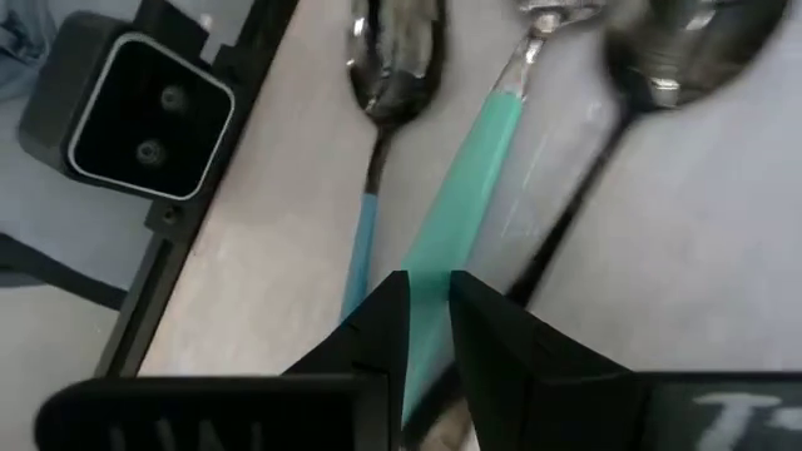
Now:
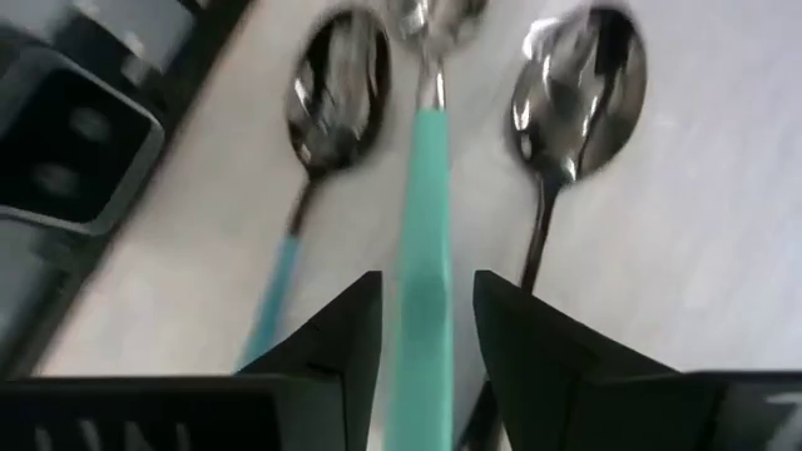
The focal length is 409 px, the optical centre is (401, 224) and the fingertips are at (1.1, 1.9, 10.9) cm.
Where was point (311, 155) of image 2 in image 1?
[376, 105]
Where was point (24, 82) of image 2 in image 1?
[118, 64]
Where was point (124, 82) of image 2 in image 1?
[203, 63]
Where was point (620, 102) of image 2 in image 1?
[744, 18]
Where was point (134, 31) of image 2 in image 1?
[209, 13]
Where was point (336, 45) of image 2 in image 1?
out of view
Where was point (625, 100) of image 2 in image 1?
[751, 16]
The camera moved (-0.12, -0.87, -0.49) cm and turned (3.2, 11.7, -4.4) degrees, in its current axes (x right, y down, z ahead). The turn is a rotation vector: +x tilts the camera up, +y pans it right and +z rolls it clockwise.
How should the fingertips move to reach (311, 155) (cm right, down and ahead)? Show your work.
Match in image 1: (376, 105)
Lens distortion: small
Corrected for the turn = (376, 105) rotated by (-3.2, -11.7, 4.4) degrees = (300, 121)
Shift in y = 121 − 155 = -34 px
Pixels from centre = 121 − 224 = -103 px
Depth = (focal length × move down − pixels from centre × move ahead) / shift = (409 × (-0.87) − (-103) × (-0.49)) / (-34) = (-355.83 − 50.47) / (-34) = -406.3 / (-34) = 12.0 cm
Right of the camera = (x − centre x) × depth / focal length = (311 − 401) × 12.0 / 409 = -2.6 cm
Down from the camera = (y − centre y) × depth / focal length = (155 − 224) × 12.0 / 409 = -2.0 cm
From the fingertips = (right, down, depth) − fingertips = (-2.6, -2.0, 12.0) − (1.1, 1.9, 10.9) = (-3.7, -3.9, 1.1) cm
Between the fingers? no
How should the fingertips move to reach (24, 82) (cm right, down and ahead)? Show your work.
Match in image 1: (118, 64)
Lens distortion: small
Corrected for the turn = (118, 64) rotated by (-3.2, -11.7, 4.4) degrees = (-3, 35)
Shift in y = 35 − 82 = -47 px
Pixels from centre = 35 − 224 = -189 px
Depth = (focal length × move down − pixels from centre × move ahead) / shift = (409 × (-0.87) − (-189) × (-0.49)) / (-47) = (-355.83 − 92.61) / (-47) = -448.44 / (-47) = 9.5 cm
Right of the camera = (x − centre x) × depth / focal length = (24 − 401) × 9.5 / 409 = -8.8 cm
Down from the camera = (y − centre y) × depth / focal length = (82 − 224) × 9.5 / 409 = -3.3 cm
From the fingertips = (right, down, depth) − fingertips = (-8.8, -3.3, 9.5) − (1.1, 1.9, 10.9) = (-9.9, -5.2, -1.4) cm
Between the fingers? no
